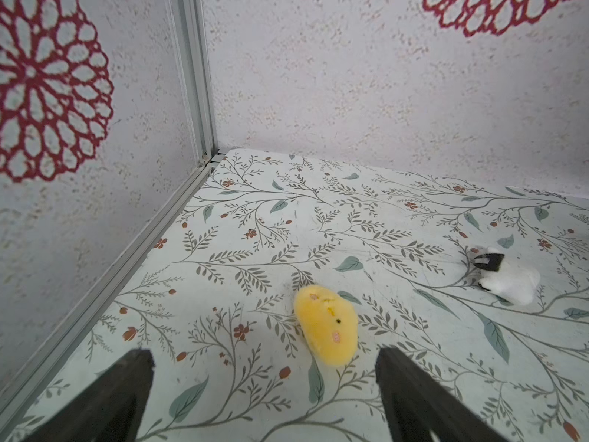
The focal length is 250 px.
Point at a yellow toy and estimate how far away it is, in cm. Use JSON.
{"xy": [326, 314], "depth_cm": 19.8}
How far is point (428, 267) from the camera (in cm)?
26.3
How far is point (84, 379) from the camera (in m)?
0.19
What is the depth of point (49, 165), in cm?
23.6
